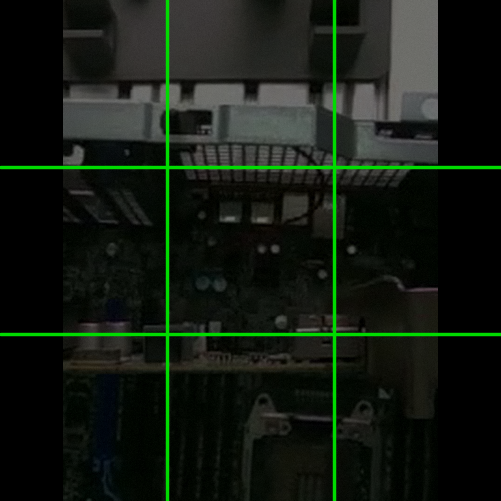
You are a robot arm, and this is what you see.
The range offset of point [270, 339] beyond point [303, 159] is seven centimetres.
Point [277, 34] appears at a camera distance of forty-seven centimetres.
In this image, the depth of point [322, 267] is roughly forty-two centimetres.
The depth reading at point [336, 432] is forty-one centimetres.
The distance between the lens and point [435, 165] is thirty-one centimetres.
